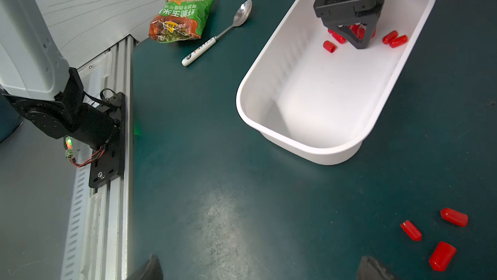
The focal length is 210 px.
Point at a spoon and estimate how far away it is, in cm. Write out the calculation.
Pixel: (244, 10)
Edge pixels: (186, 65), (251, 5)
Span in the image = sqrt((251 - 186)^2 + (65 - 5)^2) = 88 px
Physical span ≈ 18.1 cm
Depth = focal length * physical span / span in the image = 210 * 18.1 / 88 = 43.2 cm
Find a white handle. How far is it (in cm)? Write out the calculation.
Pixel: (201, 49)
Edge pixels: (182, 64), (216, 37)
Span in the image = sqrt((216 - 182)^2 + (64 - 37)^2) = 43 px
Physical span ≈ 8.9 cm
Depth = focal length * physical span / span in the image = 210 * 8.9 / 43 = 43.5 cm
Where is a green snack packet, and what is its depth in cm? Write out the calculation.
Pixel: (179, 23)
Edge pixels: (151, 22), (208, 15)
Span in the image = sqrt((208 - 151)^2 + (22 - 15)^2) = 57 px
Physical span ≈ 12.3 cm
Depth = focal length * physical span / span in the image = 210 * 12.3 / 57 = 45.3 cm
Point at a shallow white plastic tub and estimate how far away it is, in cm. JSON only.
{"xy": [311, 95], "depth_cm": 31.1}
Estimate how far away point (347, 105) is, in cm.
28.7
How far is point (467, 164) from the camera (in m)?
0.218
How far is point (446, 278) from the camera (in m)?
0.188
